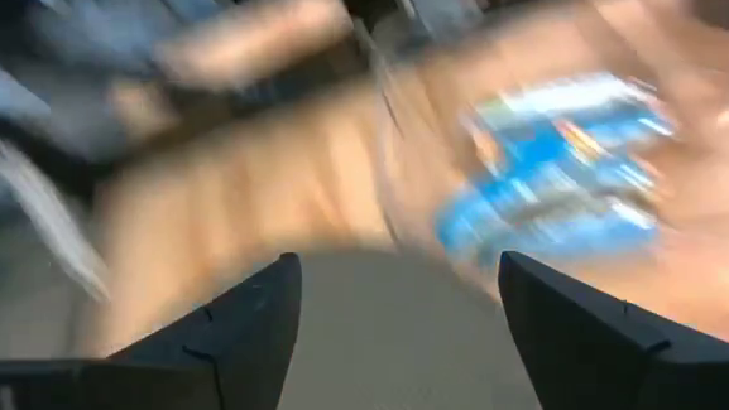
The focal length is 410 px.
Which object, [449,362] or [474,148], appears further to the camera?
[474,148]

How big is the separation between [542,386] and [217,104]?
0.450 meters

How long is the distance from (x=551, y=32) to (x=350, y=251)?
26.6 centimetres

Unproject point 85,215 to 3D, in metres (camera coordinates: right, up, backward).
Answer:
(-0.292, -0.011, -0.434)

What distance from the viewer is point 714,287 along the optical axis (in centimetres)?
24.0

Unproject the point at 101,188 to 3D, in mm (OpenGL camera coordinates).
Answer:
(-297, 19, -468)

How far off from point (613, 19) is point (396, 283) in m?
0.293

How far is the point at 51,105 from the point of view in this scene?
1.307 feet

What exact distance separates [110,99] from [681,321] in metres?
0.519

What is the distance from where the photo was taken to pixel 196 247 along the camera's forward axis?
1.340ft

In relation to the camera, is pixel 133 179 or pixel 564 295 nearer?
pixel 564 295

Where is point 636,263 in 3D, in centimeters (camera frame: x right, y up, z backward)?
(17.6, -3.8, -26.1)

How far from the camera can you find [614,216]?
26.9 cm

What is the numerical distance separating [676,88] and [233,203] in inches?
15.46

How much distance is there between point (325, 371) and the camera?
305 millimetres

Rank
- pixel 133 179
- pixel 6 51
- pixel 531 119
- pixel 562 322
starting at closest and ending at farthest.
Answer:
pixel 562 322 < pixel 531 119 < pixel 6 51 < pixel 133 179

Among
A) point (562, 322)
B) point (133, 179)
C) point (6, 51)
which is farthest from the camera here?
point (133, 179)

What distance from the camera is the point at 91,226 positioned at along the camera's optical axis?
43.5 cm

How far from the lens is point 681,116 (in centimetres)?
29.0

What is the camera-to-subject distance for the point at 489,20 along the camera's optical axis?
15.03 inches

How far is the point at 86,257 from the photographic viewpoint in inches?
16.33

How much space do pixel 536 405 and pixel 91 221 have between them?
451 mm

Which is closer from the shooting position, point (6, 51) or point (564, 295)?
point (564, 295)
